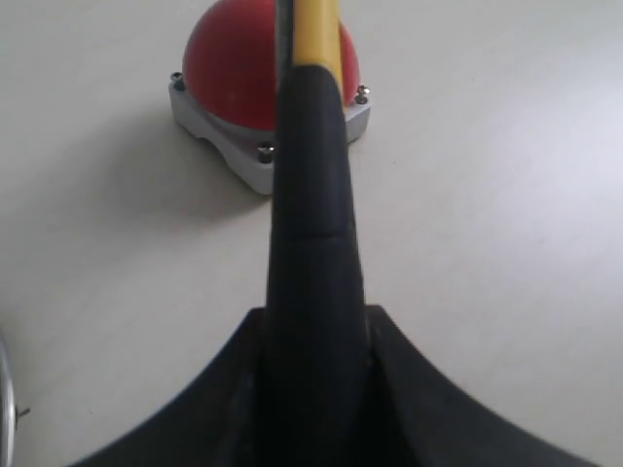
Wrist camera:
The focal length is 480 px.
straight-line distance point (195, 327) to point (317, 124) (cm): 14.1
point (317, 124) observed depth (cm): 10.0
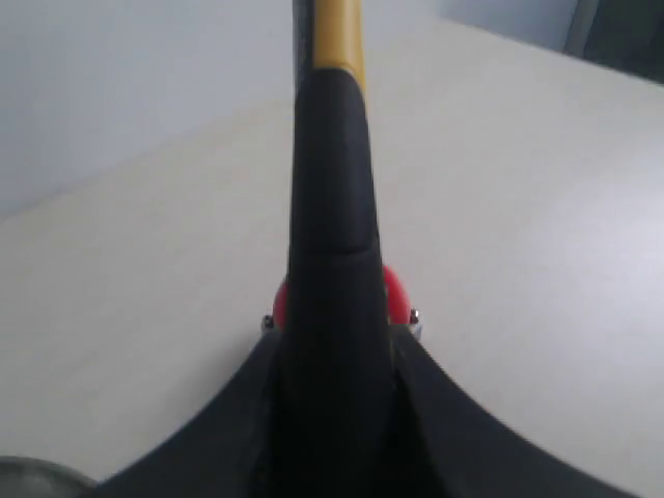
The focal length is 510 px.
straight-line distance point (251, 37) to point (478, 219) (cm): 32.7
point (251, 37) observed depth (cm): 58.0
